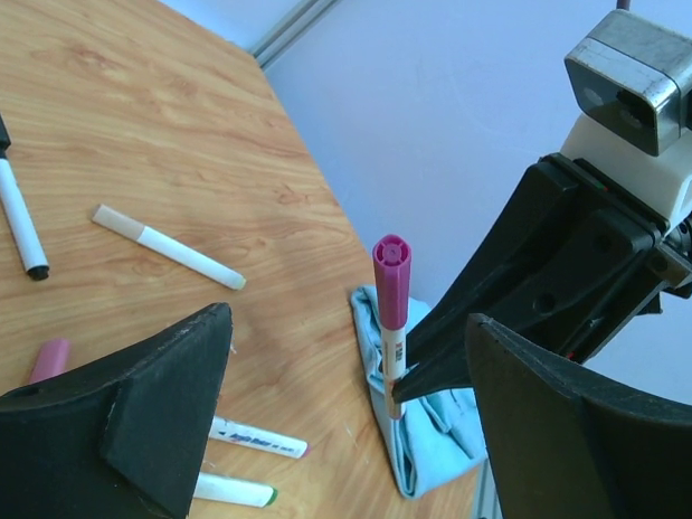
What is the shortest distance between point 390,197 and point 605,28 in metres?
0.559

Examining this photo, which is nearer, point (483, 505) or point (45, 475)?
point (45, 475)

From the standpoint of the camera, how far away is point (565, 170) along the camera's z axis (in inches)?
7.38

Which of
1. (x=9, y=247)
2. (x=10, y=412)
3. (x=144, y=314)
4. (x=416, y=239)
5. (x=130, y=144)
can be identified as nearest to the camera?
(x=10, y=412)

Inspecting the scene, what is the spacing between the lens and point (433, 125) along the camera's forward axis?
0.678 m

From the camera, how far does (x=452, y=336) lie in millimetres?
202

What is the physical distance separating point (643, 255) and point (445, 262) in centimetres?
52.6

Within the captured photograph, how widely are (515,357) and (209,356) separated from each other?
8.3cm

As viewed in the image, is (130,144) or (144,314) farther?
(130,144)

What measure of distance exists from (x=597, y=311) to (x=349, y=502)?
0.799ft

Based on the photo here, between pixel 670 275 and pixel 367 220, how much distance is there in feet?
1.889

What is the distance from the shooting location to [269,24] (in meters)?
0.717

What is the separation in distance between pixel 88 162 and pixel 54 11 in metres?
0.157

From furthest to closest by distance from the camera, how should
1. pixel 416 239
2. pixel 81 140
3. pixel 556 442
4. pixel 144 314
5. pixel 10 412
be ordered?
pixel 416 239 > pixel 81 140 > pixel 144 314 > pixel 556 442 > pixel 10 412

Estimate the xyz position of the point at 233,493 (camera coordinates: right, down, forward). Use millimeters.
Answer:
(-64, 133, 244)

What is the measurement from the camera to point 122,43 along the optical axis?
41.3cm

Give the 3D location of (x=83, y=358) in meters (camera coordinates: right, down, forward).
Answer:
(-0.136, 0.051, 0.224)

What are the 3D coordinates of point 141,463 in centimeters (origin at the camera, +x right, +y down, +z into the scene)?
(-4.1, 4.1, 8.7)

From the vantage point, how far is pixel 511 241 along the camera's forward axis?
0.640 ft

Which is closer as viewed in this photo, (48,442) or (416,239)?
(48,442)

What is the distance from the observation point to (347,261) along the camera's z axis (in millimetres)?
586

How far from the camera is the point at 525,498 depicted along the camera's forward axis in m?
0.095

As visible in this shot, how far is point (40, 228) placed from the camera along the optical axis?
9.58 inches
